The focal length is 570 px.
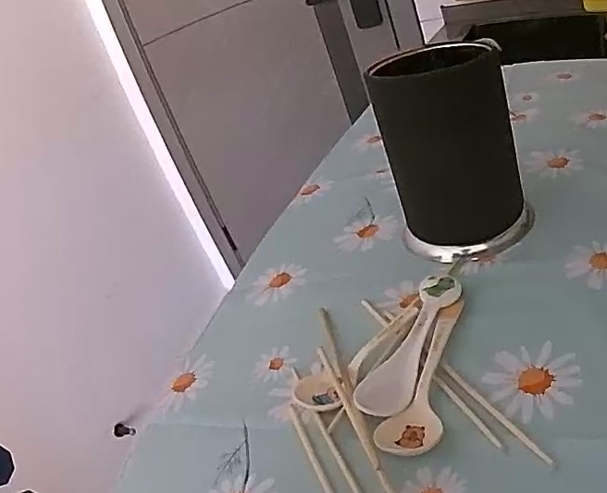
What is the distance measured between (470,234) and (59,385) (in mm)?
1422

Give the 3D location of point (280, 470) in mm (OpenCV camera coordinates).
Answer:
(-19, 143, 351)

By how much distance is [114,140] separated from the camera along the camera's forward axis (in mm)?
1771

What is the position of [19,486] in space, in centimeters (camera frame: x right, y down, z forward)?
(-82.9, 58.5, 134.4)

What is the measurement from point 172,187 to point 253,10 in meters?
0.71

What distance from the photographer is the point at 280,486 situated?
13.36 inches

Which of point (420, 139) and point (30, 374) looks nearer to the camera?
point (420, 139)

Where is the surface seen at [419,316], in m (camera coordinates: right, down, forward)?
(0.083, 0.050, 0.400)

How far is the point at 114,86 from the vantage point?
1.77 m

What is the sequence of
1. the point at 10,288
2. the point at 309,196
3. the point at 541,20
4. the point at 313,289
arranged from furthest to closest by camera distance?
1. the point at 10,288
2. the point at 541,20
3. the point at 309,196
4. the point at 313,289

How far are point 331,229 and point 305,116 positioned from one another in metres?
1.16

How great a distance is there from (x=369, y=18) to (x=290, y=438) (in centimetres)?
129.3

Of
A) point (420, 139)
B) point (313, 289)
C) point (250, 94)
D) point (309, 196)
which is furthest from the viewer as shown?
point (250, 94)

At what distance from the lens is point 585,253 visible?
41.1 cm

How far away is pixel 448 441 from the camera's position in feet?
1.04

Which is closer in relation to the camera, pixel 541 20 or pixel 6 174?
pixel 541 20

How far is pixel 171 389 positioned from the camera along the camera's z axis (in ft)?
1.55

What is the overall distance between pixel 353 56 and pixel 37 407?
1.28 metres

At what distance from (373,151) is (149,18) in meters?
1.25

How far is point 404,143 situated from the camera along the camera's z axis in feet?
1.43

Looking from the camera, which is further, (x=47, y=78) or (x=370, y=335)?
(x=47, y=78)

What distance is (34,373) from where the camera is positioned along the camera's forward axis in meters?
1.46

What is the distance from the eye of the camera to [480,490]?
0.916 ft
